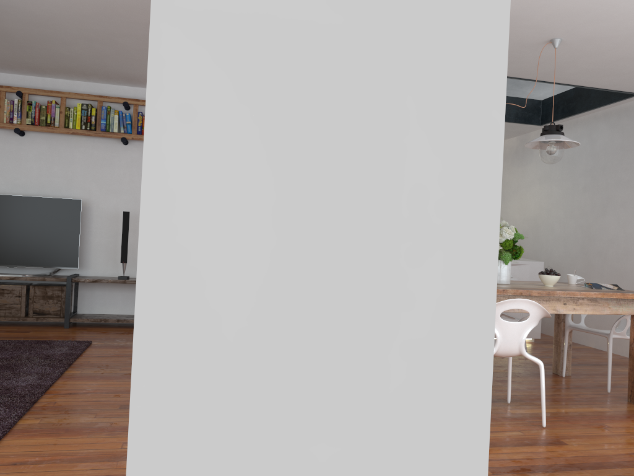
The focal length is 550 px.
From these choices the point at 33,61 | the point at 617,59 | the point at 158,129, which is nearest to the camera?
the point at 158,129

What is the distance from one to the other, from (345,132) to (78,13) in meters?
3.55

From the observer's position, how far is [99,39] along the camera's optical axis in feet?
14.5

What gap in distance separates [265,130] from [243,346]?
449 millimetres

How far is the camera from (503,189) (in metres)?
7.61

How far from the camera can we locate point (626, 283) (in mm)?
5368

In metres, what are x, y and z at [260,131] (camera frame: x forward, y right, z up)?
(1.14, -0.12, 0.22)

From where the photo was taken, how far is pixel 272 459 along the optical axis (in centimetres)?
115

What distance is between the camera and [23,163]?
18.4ft

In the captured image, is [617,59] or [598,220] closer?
[617,59]

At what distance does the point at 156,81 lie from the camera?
1.09 meters

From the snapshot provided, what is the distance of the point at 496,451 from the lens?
8.68ft

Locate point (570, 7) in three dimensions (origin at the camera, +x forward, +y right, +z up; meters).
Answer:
(3.43, 1.58, 1.44)

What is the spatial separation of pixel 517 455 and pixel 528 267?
353cm

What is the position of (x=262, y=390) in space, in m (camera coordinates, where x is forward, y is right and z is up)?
(1.14, -0.11, -0.32)

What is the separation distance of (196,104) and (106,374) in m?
3.10

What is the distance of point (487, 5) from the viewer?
4.11 feet

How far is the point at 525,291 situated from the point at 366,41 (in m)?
2.58

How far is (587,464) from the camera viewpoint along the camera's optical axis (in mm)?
2538

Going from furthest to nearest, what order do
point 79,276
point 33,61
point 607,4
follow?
point 79,276, point 33,61, point 607,4

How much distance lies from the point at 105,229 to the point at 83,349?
1768 mm

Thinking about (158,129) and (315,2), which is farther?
(315,2)
